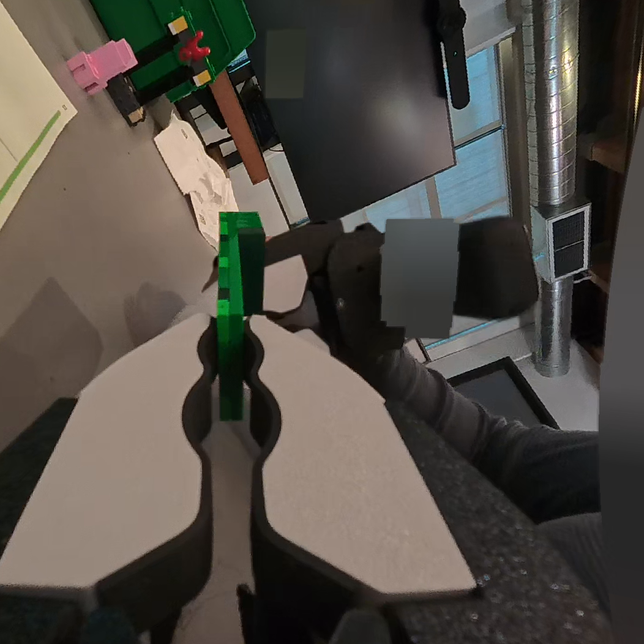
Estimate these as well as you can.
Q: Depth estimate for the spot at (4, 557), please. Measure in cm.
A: Approximately 5.7 cm.
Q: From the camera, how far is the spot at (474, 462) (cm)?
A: The spot at (474, 462) sits about 43.9 cm away.
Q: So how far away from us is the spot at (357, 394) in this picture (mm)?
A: Maybe 100 mm.
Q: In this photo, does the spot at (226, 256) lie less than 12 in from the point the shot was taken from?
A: Yes.
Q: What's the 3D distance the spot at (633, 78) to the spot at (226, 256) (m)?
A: That's roughly 4.208 m.
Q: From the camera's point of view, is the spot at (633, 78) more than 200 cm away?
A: Yes.
